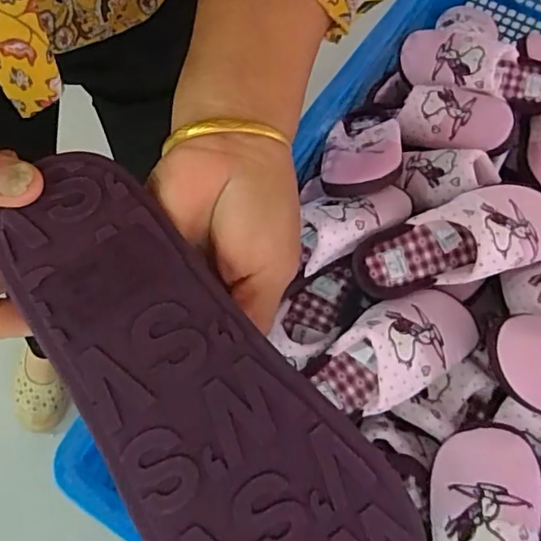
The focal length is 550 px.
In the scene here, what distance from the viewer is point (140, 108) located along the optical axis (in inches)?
24.24

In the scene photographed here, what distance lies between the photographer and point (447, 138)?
76.7 cm

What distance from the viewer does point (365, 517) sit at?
9.91 inches

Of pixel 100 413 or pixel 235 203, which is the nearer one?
pixel 100 413

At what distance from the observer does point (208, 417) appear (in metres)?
0.24

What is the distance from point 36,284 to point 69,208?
36 millimetres

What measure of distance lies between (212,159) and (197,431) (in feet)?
0.39

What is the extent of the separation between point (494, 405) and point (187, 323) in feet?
1.78

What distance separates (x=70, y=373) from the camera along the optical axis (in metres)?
0.22

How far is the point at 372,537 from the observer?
253 mm

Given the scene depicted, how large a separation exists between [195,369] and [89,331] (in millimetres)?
48

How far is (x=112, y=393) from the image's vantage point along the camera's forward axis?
0.23 meters

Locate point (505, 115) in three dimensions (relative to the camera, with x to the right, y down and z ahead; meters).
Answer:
(0.315, -0.215, 0.771)

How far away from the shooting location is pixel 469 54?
0.79 metres

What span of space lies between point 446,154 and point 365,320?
0.818ft

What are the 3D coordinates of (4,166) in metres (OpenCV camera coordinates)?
(-0.112, -0.043, 0.215)

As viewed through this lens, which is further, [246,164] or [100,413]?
[246,164]

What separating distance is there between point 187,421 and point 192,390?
0.51 inches

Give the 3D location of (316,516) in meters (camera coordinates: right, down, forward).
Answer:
(0.017, 0.102, 0.245)

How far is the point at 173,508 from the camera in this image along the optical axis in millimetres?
229
